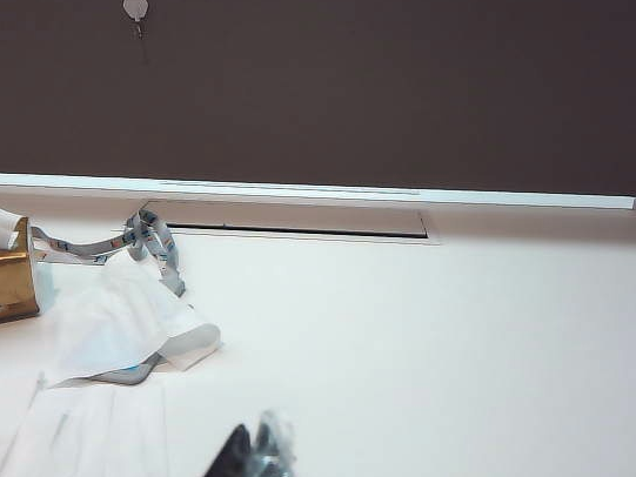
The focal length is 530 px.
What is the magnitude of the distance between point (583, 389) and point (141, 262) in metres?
0.425

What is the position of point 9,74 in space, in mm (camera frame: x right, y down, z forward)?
(-413, -220, 706)

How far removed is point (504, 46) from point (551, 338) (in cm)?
38.6

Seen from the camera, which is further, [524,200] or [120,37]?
[524,200]

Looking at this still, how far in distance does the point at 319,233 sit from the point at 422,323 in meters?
0.217

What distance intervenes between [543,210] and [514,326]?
331 mm

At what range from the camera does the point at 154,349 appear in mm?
407

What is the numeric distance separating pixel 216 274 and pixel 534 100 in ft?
1.518

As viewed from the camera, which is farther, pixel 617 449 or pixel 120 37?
pixel 120 37

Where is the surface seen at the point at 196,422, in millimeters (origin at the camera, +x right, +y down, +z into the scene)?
(-79, 121, 353)

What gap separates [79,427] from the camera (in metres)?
0.343

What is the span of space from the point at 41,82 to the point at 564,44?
0.677m

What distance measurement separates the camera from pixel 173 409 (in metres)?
0.363

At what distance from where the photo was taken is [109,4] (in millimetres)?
663

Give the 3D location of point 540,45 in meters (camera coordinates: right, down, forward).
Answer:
(0.274, -0.239, 0.665)

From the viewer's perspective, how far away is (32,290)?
0.455 meters

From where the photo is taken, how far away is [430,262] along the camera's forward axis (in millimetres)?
588

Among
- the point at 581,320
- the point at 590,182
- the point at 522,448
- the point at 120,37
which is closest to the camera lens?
the point at 522,448

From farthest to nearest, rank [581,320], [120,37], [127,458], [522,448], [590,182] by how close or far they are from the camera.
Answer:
[590,182]
[120,37]
[581,320]
[522,448]
[127,458]

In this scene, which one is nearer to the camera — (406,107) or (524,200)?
(406,107)

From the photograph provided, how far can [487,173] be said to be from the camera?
740 millimetres

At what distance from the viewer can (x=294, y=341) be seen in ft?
1.450

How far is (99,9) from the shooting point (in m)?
0.667
